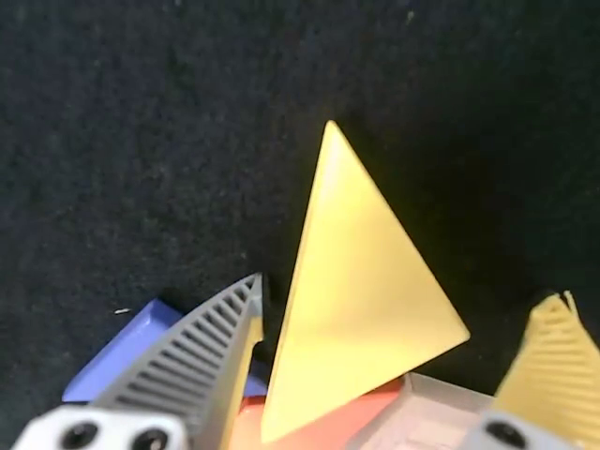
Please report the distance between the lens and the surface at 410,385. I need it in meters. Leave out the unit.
0.13
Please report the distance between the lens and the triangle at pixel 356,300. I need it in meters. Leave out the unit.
0.11
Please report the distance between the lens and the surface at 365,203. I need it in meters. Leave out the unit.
0.10
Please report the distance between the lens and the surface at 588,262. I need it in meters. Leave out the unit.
0.11
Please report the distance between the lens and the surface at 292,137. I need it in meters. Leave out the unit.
0.10
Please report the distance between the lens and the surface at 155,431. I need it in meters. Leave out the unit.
0.07
